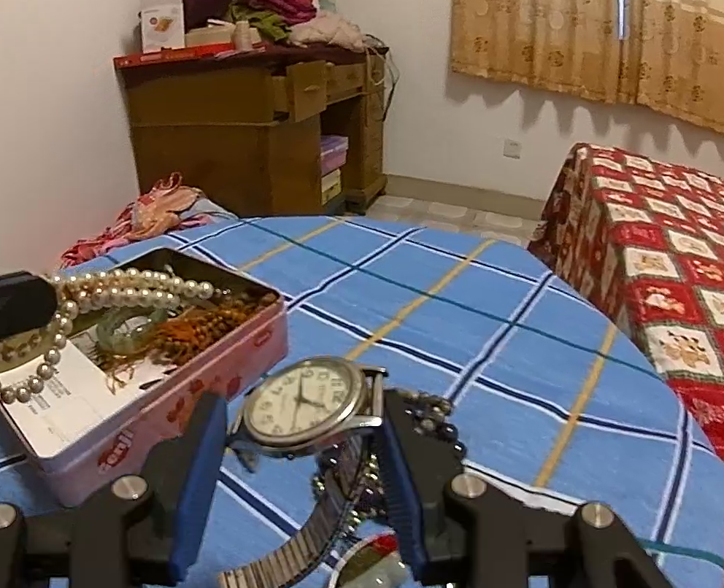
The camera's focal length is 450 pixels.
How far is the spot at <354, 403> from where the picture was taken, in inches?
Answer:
about 4.3in
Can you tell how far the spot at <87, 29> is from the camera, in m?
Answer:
about 1.008m
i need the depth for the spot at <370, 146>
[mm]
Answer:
about 2047mm
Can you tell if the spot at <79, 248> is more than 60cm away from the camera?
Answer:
yep
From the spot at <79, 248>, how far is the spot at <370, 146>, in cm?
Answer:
about 138.8cm
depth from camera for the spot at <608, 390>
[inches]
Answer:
about 10.7in
